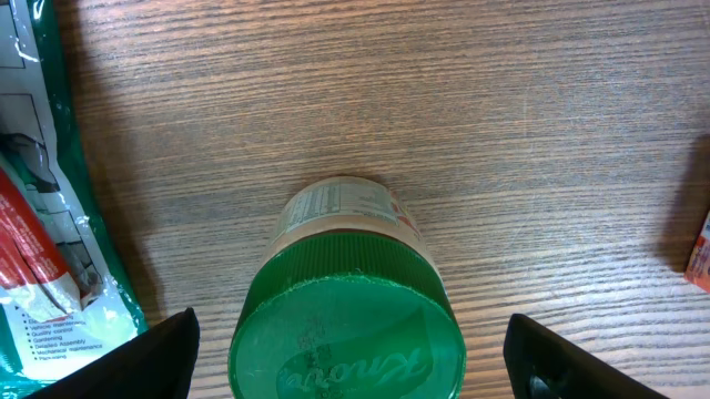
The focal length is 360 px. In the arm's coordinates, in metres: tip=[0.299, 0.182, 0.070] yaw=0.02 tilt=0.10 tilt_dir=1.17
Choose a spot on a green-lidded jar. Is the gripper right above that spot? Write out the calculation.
Green-lidded jar: at (346, 321)
Spot straight below the gripper: (350, 330)
Error right in the picture ≈ -0.001 m
Error up in the picture ≈ 0.004 m
Picture right, in the arm's axes = (cos(yaw), sin(yaw)) = (cos(0.02), sin(0.02)) = (1.000, 0.020)
Picture up, in the arm's axes = (-sin(yaw), cos(yaw)) = (-0.020, 1.000)
Move = error right * picture right + error up * picture up = -0.001 * (1.000, 0.020) + 0.004 * (-0.020, 1.000) = (-0.001, 0.004) m
Target = tip + move = (0.299, 0.182) + (-0.001, 0.004) = (0.298, 0.186) m
Length of the move = sqrt((-0.001)^2 + 0.004^2) = 0.004 m
Lined up (within 0.02 m)? 0.004 < 0.02, so yes
